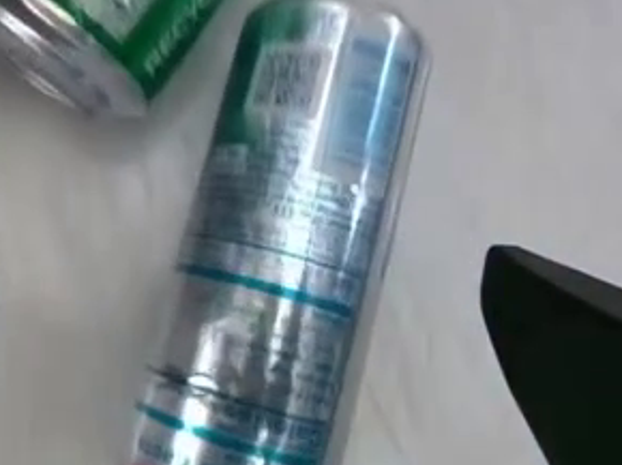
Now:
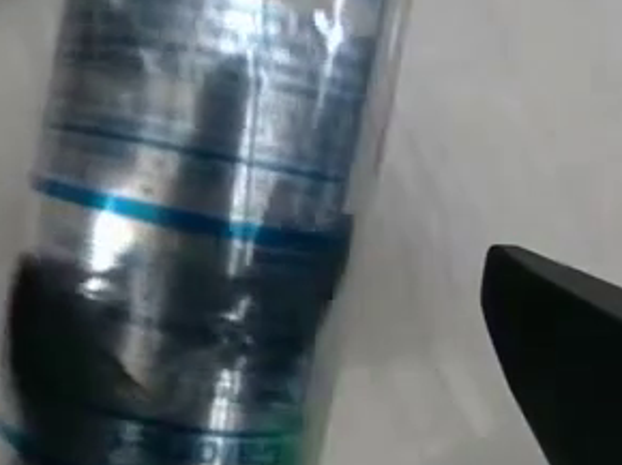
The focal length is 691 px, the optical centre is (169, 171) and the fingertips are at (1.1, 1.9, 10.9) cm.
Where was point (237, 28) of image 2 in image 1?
[310, 189]
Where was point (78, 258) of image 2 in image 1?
[209, 309]
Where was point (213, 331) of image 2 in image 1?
[287, 360]
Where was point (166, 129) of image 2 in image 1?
[266, 240]
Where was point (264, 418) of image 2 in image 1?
[313, 412]
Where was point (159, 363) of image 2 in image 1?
[255, 377]
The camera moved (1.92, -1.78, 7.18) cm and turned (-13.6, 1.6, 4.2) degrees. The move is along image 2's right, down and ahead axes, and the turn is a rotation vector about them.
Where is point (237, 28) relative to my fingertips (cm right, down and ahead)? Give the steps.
Same point in image 1: (310, 189)
Lens distortion: small
Corrected for the turn = (310, 189) rotated by (13.6, -1.6, -4.2) degrees = (288, 13)
Shift in x = 288 - 237 = 51 px
Pixels from centre = 288 - 169 = 119 px
Depth = (focal length * move right - pixels from centre * move ahead) / shift = (691 * 1.92 - 119 * 7.18) / 51 = (1326.72 - 854.42) / 51 = 472.3 / 51 = 9.3 cm
Right of the camera = (x - centre x) * depth / focal length = (237 - 169) * 9.3 / 691 = 0.9 cm
Down from the camera = (y - centre y) * depth / focal length = (28 - 171) * 9.3 / 691 = -1.9 cm
From the fingertips = (right, down, depth) - fingertips = (0.9, -1.9, 9.3) - (1.1, 1.9, 10.9) = (-0.2, -3.8, -1.6) cm
Between the fingers? no
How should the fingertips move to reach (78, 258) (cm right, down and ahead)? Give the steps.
Same point in image 1: (209, 309)
Lens distortion: small
Corrected for the turn = (209, 309) rotated by (13.6, -1.6, -4.2) degrees = (193, 141)
Shift in y = 141 - 258 = -117 px
Pixels from centre = 141 - 171 = -30 px
Depth = (focal length * move down - pixels from centre * move ahead) / shift = (691 * (-1.78) - (-30) * 7.18) / (-117) = (-1229.98 - (-215.4)) / (-117) = -1014.58 / (-117) = 8.7 cm
Right of the camera = (x - centre x) * depth / focal length = (78 - 169) * 8.7 / 691 = -1.1 cm
Down from the camera = (y - centre y) * depth / focal length = (258 - 171) * 8.7 / 691 = 1.1 cm
From the fingertips = (right, down, depth) - fingertips = (-1.1, 1.1, 8.7) - (1.1, 1.9, 10.9) = (-2.2, -0.8, -2.2) cm
Between the fingers? maybe
